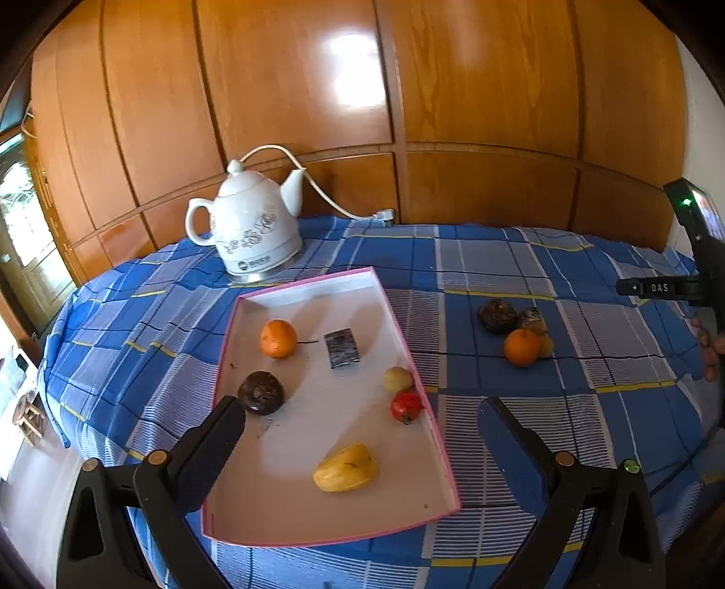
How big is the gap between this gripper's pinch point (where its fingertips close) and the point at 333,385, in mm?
138

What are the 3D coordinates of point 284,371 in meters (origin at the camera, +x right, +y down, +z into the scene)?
(-0.080, 0.058, 0.283)

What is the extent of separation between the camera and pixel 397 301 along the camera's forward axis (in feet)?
1.16

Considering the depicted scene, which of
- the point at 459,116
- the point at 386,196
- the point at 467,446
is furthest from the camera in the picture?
the point at 386,196

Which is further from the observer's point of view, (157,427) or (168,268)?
(168,268)

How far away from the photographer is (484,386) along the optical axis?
245 millimetres

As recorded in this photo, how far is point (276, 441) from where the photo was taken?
22.3cm

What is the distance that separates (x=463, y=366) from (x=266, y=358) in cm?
21.3

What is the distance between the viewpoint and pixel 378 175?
49.7 centimetres

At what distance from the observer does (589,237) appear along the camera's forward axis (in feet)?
1.45

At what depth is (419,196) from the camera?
1.680 ft

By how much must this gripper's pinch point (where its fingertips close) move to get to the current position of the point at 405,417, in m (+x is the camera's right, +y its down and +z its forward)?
(0.037, 0.046, 0.081)

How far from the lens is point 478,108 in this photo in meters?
0.36

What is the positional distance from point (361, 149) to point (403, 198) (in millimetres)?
131

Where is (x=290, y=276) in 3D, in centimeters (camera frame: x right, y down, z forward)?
(-11.0, -6.3, 42.8)

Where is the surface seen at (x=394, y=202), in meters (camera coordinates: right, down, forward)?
(0.070, -0.230, 0.529)

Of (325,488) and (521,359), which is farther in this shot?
(521,359)

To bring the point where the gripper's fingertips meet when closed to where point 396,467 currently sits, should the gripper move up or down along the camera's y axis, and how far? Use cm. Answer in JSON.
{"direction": "down", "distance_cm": 8.4}

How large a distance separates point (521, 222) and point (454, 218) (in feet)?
0.49

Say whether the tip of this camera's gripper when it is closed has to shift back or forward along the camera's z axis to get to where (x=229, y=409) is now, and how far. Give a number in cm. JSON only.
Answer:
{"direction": "back", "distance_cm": 4.0}

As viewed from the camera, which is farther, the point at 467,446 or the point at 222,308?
the point at 222,308

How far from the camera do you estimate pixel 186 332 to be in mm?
358

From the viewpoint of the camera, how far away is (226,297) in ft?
1.35

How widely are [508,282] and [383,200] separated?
30.3 centimetres

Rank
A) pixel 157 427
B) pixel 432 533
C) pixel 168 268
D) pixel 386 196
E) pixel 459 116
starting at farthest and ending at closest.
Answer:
pixel 168 268, pixel 386 196, pixel 459 116, pixel 157 427, pixel 432 533

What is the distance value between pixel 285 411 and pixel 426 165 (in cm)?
47.9

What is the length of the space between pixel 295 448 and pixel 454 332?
208mm
